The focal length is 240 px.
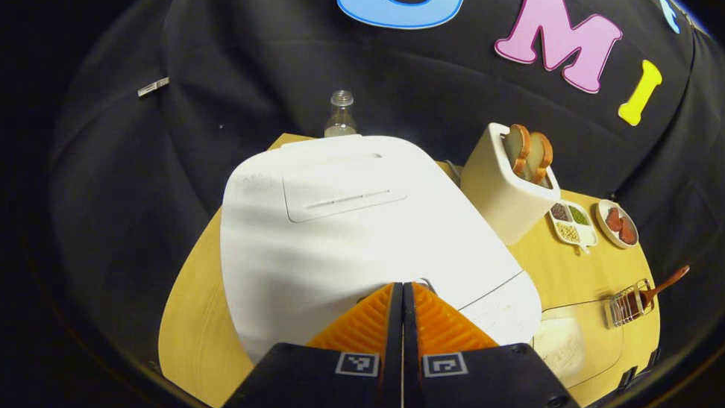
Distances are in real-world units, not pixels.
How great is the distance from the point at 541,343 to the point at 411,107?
0.625 m

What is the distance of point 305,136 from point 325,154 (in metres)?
0.407

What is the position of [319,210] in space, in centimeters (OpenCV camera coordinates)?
(-3.8, 0.7, 20.6)

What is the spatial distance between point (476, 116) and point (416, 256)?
498mm

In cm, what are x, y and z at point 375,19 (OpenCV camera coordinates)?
(0.5, -42.6, 34.9)

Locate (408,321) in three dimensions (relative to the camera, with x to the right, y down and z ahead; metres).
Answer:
(0.020, 0.066, 0.103)

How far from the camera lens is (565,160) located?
48.2 centimetres

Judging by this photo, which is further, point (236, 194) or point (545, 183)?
point (545, 183)

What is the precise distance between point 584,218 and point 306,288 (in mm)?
654

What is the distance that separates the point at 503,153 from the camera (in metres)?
0.326

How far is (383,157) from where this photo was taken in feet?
0.840

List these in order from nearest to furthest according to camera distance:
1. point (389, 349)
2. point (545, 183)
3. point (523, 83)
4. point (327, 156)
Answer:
point (389, 349), point (327, 156), point (545, 183), point (523, 83)

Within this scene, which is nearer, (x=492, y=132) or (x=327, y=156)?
(x=327, y=156)

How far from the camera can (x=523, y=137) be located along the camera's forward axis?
291mm

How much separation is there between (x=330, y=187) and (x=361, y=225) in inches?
2.21

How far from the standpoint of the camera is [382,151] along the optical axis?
26.2 cm

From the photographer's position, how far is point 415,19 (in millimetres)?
336

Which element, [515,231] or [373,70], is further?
[373,70]

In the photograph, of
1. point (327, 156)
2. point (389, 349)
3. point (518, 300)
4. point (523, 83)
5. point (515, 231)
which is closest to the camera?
point (389, 349)

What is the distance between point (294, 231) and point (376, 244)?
0.067 meters

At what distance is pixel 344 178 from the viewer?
233 millimetres

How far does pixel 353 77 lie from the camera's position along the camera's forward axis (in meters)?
0.470

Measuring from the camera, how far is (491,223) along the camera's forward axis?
0.352 m
